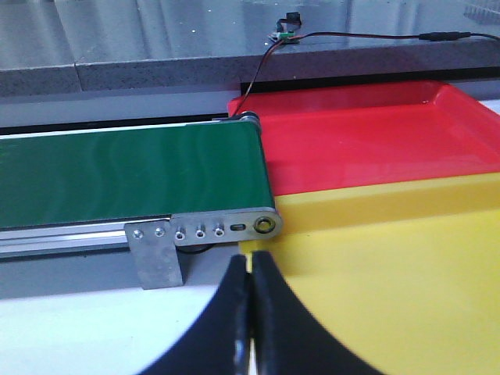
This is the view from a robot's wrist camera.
Q1. How close are the fingertips to the yellow tray at 393,263, distance-wise (millimetres)?
A1. Approximately 238 millimeters.

Q2. gripper has to go right for the red tray at 360,134?
A2. Yes.

Q3. Forward gap along the gripper's axis between gripper tips and the red tray at 360,134 (millimetres)?
A3. Approximately 407 millimeters.

